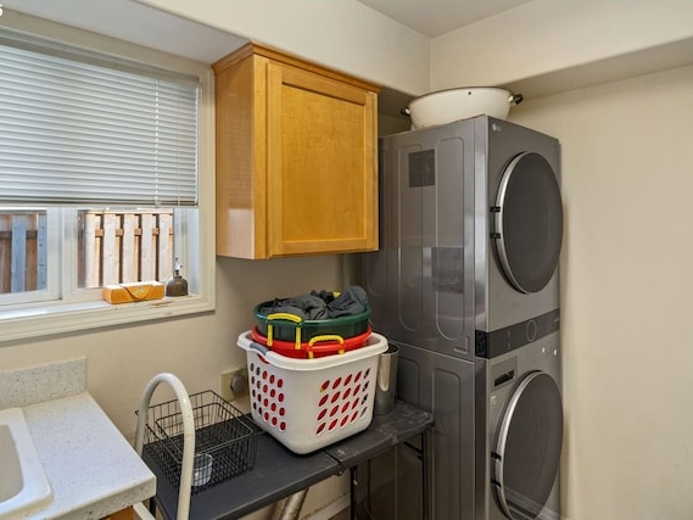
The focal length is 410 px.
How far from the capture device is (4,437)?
1077 mm

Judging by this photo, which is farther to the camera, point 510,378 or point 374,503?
point 374,503

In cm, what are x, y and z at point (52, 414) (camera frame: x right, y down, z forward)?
(-87, 46, 118)

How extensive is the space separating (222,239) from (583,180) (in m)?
1.67

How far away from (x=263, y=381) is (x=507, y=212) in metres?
1.08

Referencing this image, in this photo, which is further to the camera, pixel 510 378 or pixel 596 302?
pixel 596 302

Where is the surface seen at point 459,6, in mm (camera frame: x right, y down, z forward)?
(496, -1114, 1802)

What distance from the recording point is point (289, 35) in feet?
4.81

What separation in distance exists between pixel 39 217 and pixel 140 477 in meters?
1.01

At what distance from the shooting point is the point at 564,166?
6.57ft

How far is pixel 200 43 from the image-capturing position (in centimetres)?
141

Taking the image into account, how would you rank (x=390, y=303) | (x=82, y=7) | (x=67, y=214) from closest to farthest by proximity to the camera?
(x=82, y=7) < (x=67, y=214) < (x=390, y=303)

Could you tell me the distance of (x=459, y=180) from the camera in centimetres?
156

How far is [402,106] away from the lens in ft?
7.24

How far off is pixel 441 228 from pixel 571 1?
1.04m

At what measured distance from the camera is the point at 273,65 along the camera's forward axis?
1.45 meters

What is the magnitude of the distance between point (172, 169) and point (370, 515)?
6.05 ft

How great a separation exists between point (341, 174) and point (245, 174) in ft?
1.33

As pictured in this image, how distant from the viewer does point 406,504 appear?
1.79m

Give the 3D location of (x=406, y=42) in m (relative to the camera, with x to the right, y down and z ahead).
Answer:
(0.29, -1.05, 1.96)

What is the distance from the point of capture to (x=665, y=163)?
1743 millimetres

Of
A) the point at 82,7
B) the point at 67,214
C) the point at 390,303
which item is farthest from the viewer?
the point at 390,303

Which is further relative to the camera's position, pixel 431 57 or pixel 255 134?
pixel 431 57
